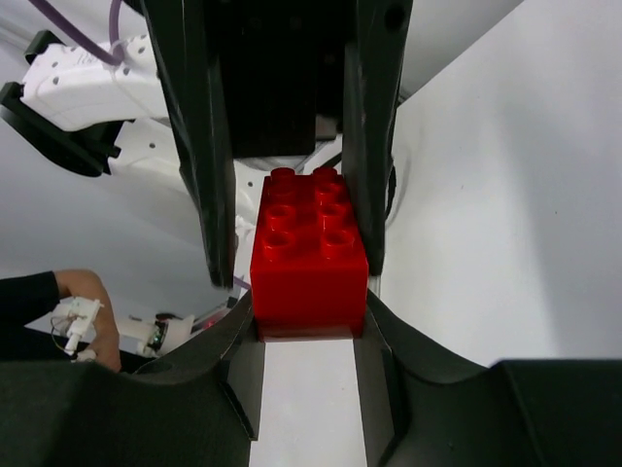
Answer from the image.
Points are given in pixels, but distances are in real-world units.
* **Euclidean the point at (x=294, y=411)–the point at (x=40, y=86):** 19.6in
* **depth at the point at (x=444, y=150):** 20.0in
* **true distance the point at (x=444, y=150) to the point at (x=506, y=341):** 10.6in
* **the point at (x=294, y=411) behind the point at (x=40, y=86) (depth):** 9.1in
